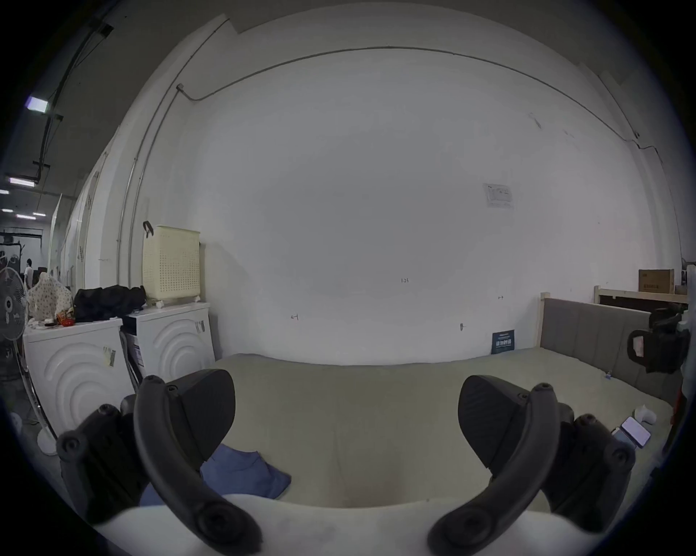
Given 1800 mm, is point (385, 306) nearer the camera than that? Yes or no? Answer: yes
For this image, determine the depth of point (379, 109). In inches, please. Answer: around 42.8 in
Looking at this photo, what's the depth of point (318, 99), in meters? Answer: around 1.138 m
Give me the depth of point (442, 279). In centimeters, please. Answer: around 107.0 cm
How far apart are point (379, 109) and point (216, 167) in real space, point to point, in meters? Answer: around 1.303 m
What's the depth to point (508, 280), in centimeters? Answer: around 101.0 cm
